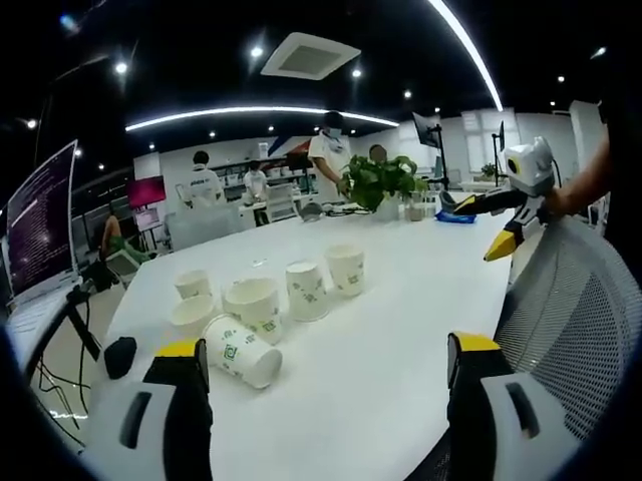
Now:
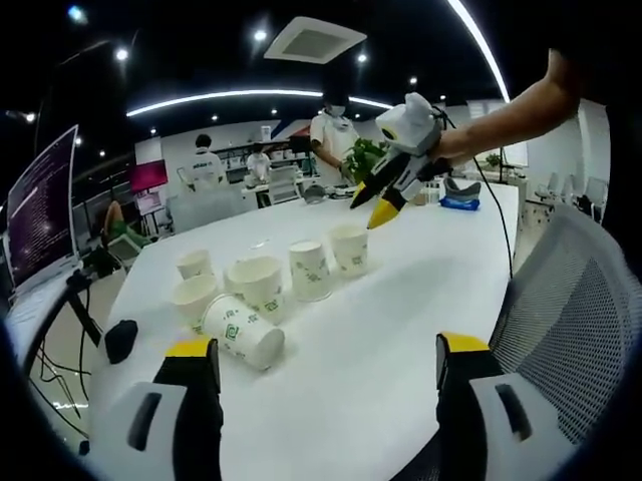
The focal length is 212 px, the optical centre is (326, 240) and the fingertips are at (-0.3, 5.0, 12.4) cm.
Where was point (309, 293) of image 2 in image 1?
[306, 312]
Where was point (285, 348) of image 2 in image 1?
[283, 367]
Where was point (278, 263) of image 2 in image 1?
[275, 284]
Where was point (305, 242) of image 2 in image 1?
[301, 262]
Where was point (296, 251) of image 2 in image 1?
[292, 272]
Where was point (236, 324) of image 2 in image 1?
[234, 344]
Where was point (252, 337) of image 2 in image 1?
[250, 357]
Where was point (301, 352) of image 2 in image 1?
[299, 370]
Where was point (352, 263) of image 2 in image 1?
[349, 282]
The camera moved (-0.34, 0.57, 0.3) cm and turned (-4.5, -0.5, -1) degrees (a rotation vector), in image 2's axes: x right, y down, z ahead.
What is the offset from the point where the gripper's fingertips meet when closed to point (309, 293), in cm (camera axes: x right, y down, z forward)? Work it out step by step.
Match in image 1: (306, 312)
Lens distortion: small
Without the rotation = (306, 312) rotated by (4.5, 0.5, 1) degrees = (307, 293)
Shift in x = 307 - 309 = -2 px, too small to triangulate
Depth by eye ≈ 32.5 cm
Right of the camera ≈ -2.6 cm
Down from the camera ≈ 8.3 cm
Offset = (right, down, depth) - fingertips = (-2.6, 8.3, 32.5) - (-0.3, 5.0, 12.4) = (-2.3, 3.3, 20.1) cm
Between the fingers? no
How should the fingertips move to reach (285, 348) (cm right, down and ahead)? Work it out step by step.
Match in image 1: (283, 367)
Lens distortion: too large to triangulate
Depth by eye ≈ 24.1 cm
Right of the camera ≈ -5.2 cm
Down from the camera ≈ 13.7 cm
Offset = (right, down, depth) - fingertips = (-5.2, 13.7, 24.1) - (-0.3, 5.0, 12.4) = (-4.9, 8.7, 11.7) cm
Between the fingers? no
